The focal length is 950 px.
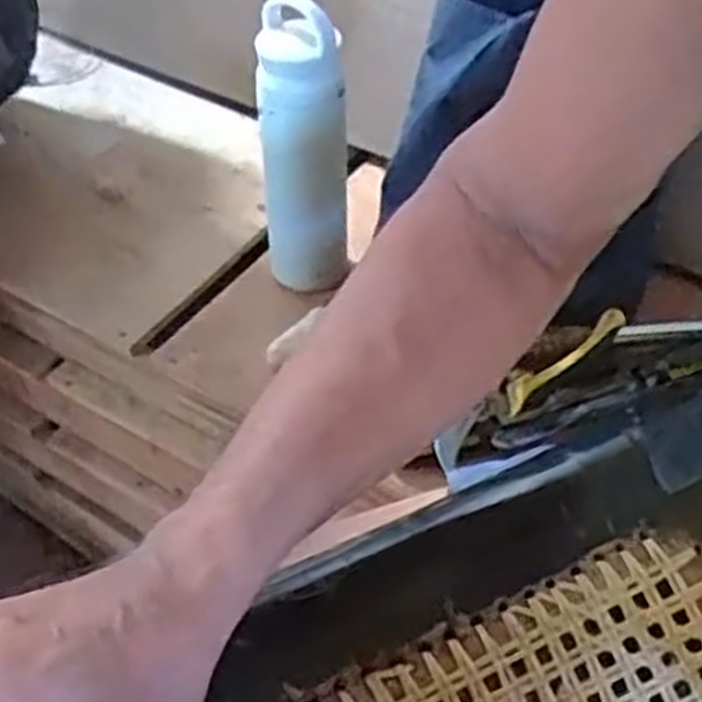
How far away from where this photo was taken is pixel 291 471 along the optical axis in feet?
1.190

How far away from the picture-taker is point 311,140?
0.716 m

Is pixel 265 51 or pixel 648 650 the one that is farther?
pixel 265 51

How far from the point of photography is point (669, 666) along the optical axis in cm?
39.9

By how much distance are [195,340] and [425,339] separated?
405 mm

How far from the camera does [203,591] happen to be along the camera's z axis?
336 millimetres

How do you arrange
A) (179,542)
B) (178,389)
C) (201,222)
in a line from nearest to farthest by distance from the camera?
(179,542)
(178,389)
(201,222)

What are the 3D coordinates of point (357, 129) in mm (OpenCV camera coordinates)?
(5, -207, 898)

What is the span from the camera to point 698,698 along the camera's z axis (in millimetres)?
400

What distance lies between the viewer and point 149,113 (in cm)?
101.3

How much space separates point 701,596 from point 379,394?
165 millimetres

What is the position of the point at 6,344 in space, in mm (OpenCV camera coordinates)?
(-314, -5, 848)

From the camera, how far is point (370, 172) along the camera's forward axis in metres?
0.895

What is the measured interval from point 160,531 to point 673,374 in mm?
484

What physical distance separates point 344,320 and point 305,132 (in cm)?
35.1

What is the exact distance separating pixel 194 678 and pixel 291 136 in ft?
1.534

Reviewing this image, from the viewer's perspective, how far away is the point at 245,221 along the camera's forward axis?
34.91 inches

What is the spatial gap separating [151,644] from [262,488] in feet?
0.229

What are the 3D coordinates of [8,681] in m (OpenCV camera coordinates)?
(-0.110, 0.106, 0.295)

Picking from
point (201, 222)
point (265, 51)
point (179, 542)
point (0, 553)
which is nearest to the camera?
point (179, 542)

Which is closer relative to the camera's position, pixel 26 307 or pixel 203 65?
pixel 26 307

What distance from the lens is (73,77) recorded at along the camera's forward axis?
1.057 metres

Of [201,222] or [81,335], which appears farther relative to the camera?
[201,222]
